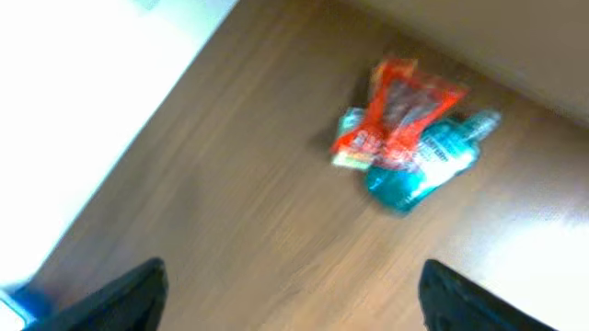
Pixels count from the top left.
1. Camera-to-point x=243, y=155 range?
roughly 511 millimeters
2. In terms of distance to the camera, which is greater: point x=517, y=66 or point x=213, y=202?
point x=213, y=202
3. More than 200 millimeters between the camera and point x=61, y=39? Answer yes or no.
yes
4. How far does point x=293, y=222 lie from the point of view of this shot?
roughly 466 millimeters
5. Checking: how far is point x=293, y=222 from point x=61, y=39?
roughly 410 millimeters
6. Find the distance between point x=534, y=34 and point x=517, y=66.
roughly 60 millimeters
